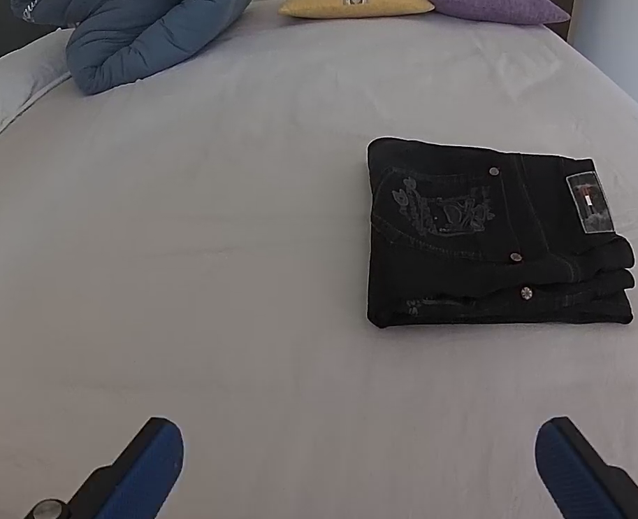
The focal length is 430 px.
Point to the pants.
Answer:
(497,236)

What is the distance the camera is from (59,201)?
576 mm

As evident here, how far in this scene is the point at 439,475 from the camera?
26.7 centimetres

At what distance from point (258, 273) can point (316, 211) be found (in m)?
0.11

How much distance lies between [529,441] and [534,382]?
0.05 metres

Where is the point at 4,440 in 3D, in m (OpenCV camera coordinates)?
(-0.313, 0.166, 0.307)

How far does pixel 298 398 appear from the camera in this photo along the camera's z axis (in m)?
0.32

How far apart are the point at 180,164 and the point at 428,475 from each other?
1.707ft

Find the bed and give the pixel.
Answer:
[216,301]

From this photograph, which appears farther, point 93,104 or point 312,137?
point 93,104

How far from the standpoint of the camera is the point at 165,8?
0.85m

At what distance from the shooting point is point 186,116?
716 mm

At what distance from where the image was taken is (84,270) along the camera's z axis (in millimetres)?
459

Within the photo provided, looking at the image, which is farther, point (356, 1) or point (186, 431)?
point (356, 1)

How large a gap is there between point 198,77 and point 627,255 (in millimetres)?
867

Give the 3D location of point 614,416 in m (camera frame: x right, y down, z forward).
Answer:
(0.240, 0.126, 0.273)

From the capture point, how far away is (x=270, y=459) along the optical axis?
288mm

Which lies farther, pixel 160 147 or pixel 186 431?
pixel 160 147

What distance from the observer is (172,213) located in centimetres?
51.5
